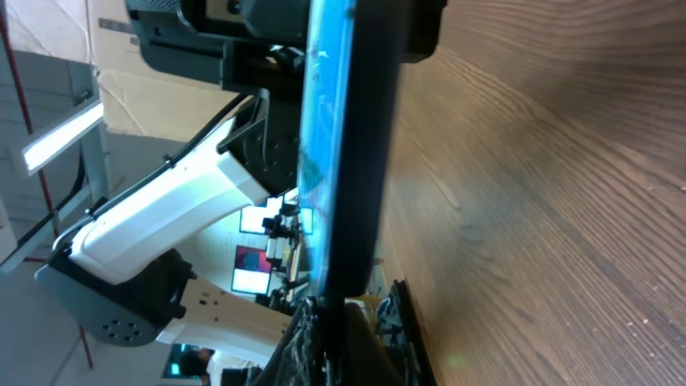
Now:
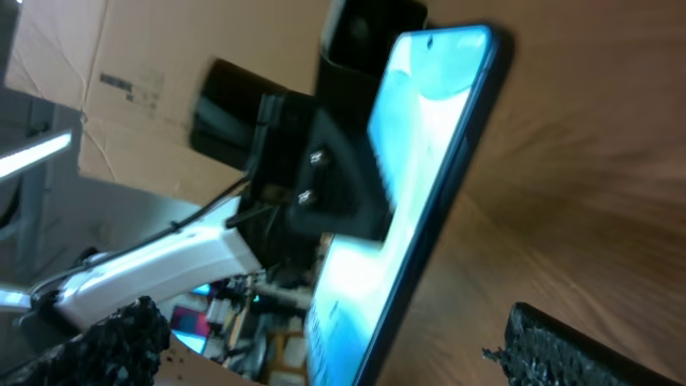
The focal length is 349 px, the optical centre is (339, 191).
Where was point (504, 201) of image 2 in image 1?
[573, 87]
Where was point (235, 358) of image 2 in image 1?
[297, 288]
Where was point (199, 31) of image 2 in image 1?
out of view
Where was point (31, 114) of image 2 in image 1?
[72, 81]
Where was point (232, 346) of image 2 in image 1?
[292, 278]
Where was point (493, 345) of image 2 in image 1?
[562, 267]
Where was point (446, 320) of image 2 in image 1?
[501, 240]
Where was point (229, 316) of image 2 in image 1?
[287, 251]
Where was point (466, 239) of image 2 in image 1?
[522, 144]
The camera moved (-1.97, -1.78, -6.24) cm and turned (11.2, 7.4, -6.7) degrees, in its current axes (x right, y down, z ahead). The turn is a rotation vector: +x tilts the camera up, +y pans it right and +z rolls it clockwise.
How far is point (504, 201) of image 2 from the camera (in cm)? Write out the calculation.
In image 1: (573, 87)
Lens distortion: small
With the camera's turn undone = (573, 87) rotated by (-11.2, -7.4, 6.7) degrees = (512, 185)
Disparity in y = 185 − 201 = -16 px
Pixels from centre = 185 − 191 = -6 px
Depth = (focal length × move down − pixels from centre × move ahead) ÷ disparity = (349 × (-1.78) − (-6) × (-6.24)) ÷ (-16) = (-621.22 − 37.44) ÷ (-16) = -658.66 ÷ (-16) = 41.2 cm
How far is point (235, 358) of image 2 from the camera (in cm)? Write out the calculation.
In image 1: (297, 288)
Lens distortion: small
With the camera's turn undone = (297, 288) rotated by (-11.2, -7.4, 6.7) degrees = (228, 361)
Disparity in x = 228 − 235 = -7 px, too small to triangulate
Estimated depth ≈ 238.6 cm
